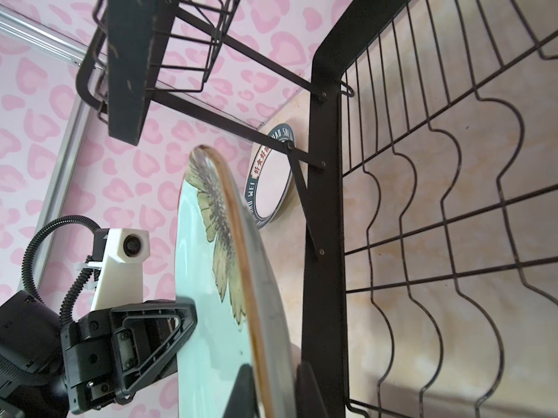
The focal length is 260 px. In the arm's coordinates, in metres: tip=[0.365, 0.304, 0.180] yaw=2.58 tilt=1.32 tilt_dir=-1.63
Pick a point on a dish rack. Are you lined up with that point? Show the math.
Dish rack: at (557, 225)
Where the gripper would land if it went straight down: (495, 387)
Error right in the picture ≈ 0.064 m
Error up in the picture ≈ 0.075 m
Picture right, in the arm's axes = (cos(yaw), sin(yaw)) = (cos(2.58), sin(2.58)) = (-0.846, 0.533)
Picture up, in the arm's axes = (-sin(yaw), cos(yaw)) = (-0.533, -0.846)
Move = error right × picture right + error up × picture up = 0.064 × (-0.846, 0.533) + 0.075 × (-0.533, -0.846) = (-0.094, -0.029) m
Goal = tip + move = (0.365, 0.304) + (-0.094, -0.029) = (0.271, 0.275) m
Distance to move = √((-0.094)² + (-0.029)²) = 0.098 m
Lined up (within 0.02 m)? 0.098 ≥ 0.02, so no
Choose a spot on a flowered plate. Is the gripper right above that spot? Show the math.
Flowered plate: at (223, 267)
Where the gripper would land if it went straight down: (495, 387)
Error right in the picture ≈ -0.040 m
Error up in the picture ≈ 0.056 m
Picture right, in the arm's axes = (cos(yaw), sin(yaw)) = (cos(2.58), sin(2.58)) = (-0.846, 0.533)
Picture up, in the arm's axes = (-sin(yaw), cos(yaw)) = (-0.533, -0.846)
Move = error right × picture right + error up × picture up = -0.040 × (-0.846, 0.533) + 0.056 × (-0.533, -0.846) = (0.004, -0.069) m
Goal = tip + move = (0.365, 0.304) + (0.004, -0.069) = (0.369, 0.235) m
Distance to move = √(0.004² + (-0.069)²) = 0.069 m
Lined up (within 0.02 m)? 0.069 ≥ 0.02, so no
